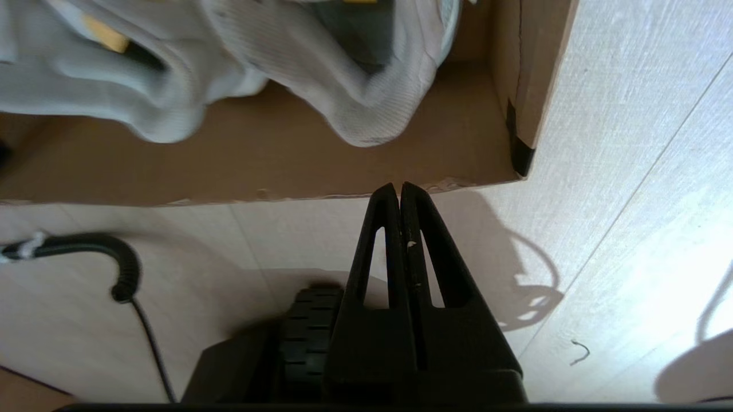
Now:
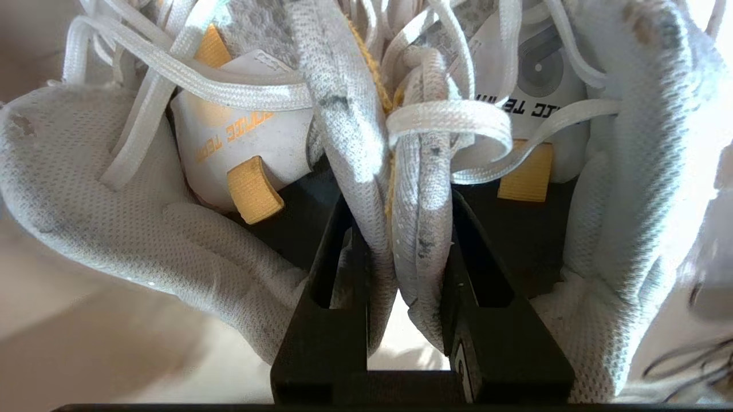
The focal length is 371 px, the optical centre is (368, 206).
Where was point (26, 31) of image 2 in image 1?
out of view
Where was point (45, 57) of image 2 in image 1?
out of view
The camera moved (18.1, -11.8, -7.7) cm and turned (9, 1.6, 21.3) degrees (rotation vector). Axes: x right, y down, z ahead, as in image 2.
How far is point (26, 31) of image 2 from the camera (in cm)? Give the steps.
In image 1: out of view, so can't triangulate
Depth by eye ~ 21.5 cm
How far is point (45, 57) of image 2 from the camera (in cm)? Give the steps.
In image 1: out of view, so can't triangulate
Depth by eye ~ 22.6 cm
